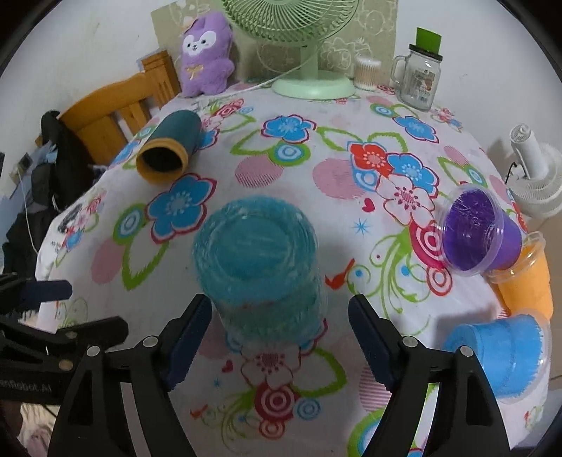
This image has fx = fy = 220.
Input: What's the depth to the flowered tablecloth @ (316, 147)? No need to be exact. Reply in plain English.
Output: I'd say 24 centimeters.
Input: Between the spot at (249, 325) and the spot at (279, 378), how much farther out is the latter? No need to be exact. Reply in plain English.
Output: It's 3 centimeters farther away.
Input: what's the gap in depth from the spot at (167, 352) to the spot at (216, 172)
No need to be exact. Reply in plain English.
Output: Roughly 17 centimeters.
